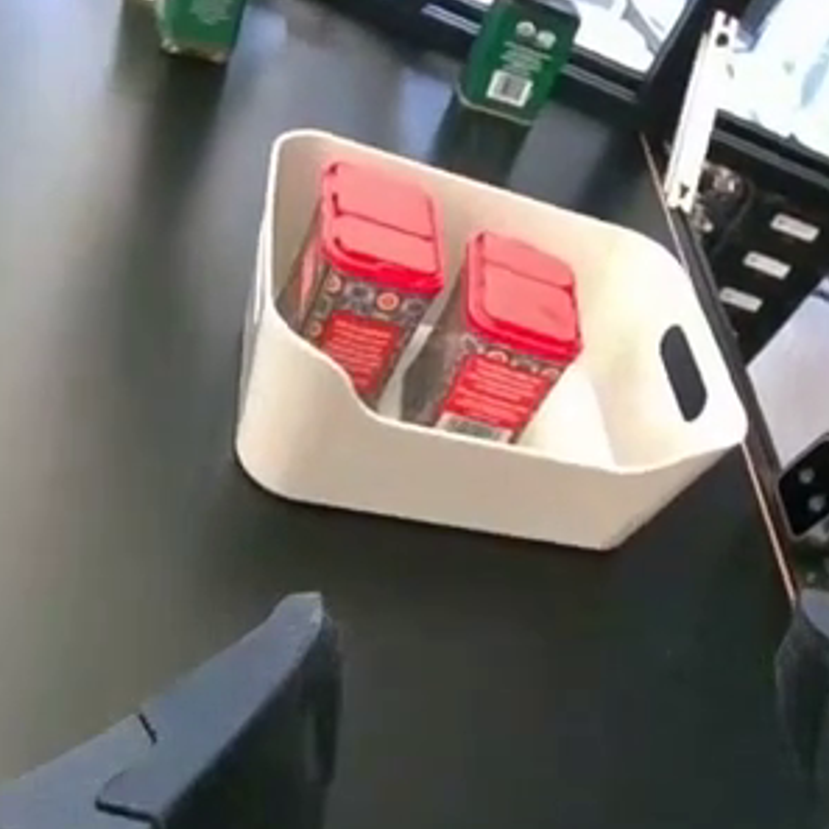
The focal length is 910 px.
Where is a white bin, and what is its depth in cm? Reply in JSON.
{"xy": [568, 489], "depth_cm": 36.9}
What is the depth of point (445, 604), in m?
0.361
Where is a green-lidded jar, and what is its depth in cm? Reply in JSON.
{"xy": [517, 57], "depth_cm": 63.7}
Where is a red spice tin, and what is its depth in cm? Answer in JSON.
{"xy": [364, 286], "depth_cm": 33.9}
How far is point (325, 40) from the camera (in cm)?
62.9
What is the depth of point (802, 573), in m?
0.464
